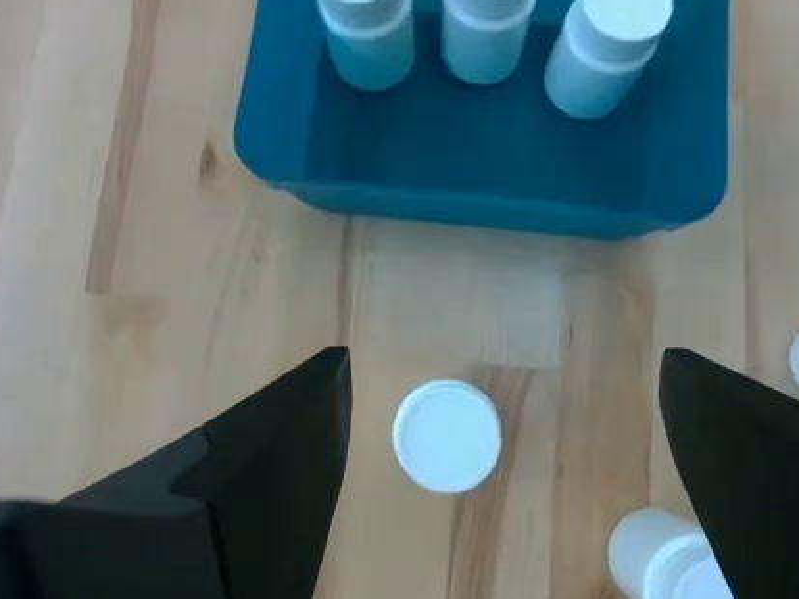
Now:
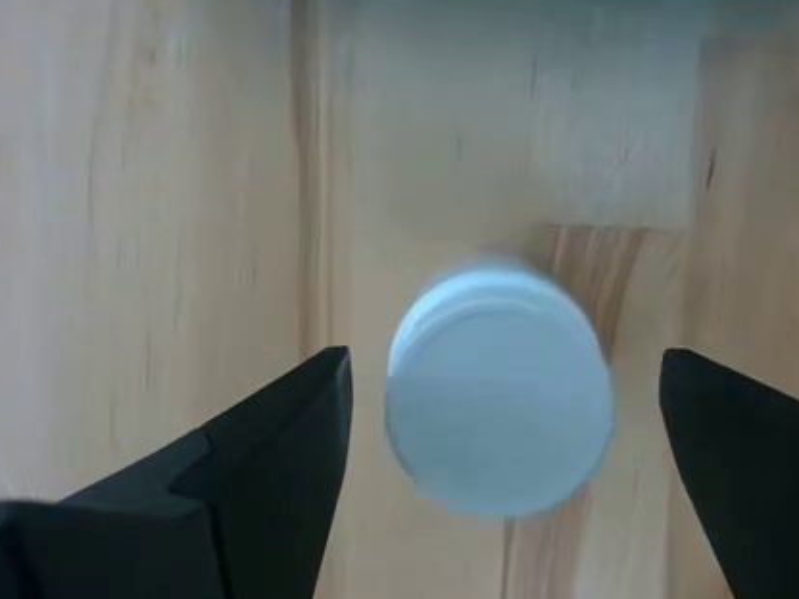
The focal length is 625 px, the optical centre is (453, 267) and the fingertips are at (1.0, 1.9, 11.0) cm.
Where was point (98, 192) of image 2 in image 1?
[218, 334]
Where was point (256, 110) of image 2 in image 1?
[316, 291]
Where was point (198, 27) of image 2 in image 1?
[289, 244]
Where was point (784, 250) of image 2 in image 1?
[614, 382]
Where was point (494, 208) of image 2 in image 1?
[449, 353]
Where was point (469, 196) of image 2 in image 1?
[435, 346]
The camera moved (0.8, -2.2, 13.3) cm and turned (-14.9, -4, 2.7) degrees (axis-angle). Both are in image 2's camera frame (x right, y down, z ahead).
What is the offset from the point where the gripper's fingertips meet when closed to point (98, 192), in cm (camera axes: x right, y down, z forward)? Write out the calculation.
Match in image 1: (218, 334)
Lens distortion: small
With the camera's turn undone = (218, 334) rotated by (14.9, 4, -2.7) degrees = (266, 181)
Parallax in x = 266 − 98 = 168 px
Pixels from centre = 266 − 453 = -187 px
Depth = (focal length × move right − pixels from centre × move ahead) ÷ parallax = (625 × 0.8 − (-187) × 13.3) ÷ 168 = (500 − (-2487.1)) ÷ 168 = 2987.1 ÷ 168 = 17.8 cm
Right of the camera = (x − centre x) × depth ÷ focal length = (98 − 453) × 17.8 ÷ 625 = -10.1 cm
Down from the camera = (y − centre y) × depth ÷ focal length = (192 − 267) × 17.8 ÷ 625 = -2.1 cm
From the fingertips = (right, down, depth) − fingertips = (-10.1, -2.1, 17.8) − (1.0, 1.9, 11.0) = (-11.1, -4.0, 6.8) cm
Is that point where the fingertips would close? no
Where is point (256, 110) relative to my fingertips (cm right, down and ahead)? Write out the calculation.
Match in image 1: (316, 291)
Lens distortion: small
With the camera's turn undone = (316, 291) rotated by (14.9, 4, -2.7) degrees = (356, 132)
Parallax in x = 356 − 256 = 100 px
Pixels from centre = 356 − 453 = -97 px
Depth = (focal length × move right − pixels from centre × move ahead) ÷ parallax = (625 × 0.8 − (-97) × 13.3) ÷ 100 = (500 − (-1290.1)) ÷ 100 = 1790.1 ÷ 100 = 17.9 cm
Right of the camera = (x − centre x) × depth ÷ focal length = (256 − 453) × 17.9 ÷ 625 = -5.6 cm
Down from the camera = (y − centre y) × depth ÷ focal length = (110 − 267) × 17.9 ÷ 625 = -4.5 cm
From the fingertips = (right, down, depth) − fingertips = (-5.6, -4.5, 17.9) − (1.0, 1.9, 11.0) = (-6.6, -6.4, 6.9) cm
Is that point where the fingertips would close? no
